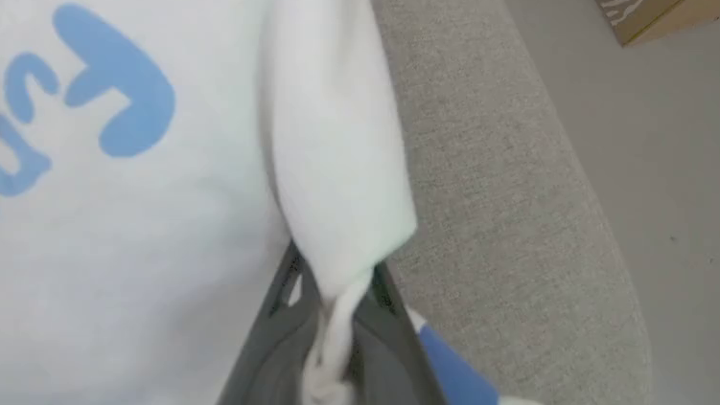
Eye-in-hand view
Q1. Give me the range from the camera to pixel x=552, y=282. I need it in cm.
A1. 18.4cm

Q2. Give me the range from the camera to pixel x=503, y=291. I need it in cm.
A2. 17.8cm

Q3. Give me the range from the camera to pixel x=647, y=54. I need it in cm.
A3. 70.8cm

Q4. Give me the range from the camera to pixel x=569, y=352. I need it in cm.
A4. 17.6cm

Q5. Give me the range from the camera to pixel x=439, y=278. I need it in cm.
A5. 17.4cm

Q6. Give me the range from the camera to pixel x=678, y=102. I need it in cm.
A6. 68.1cm

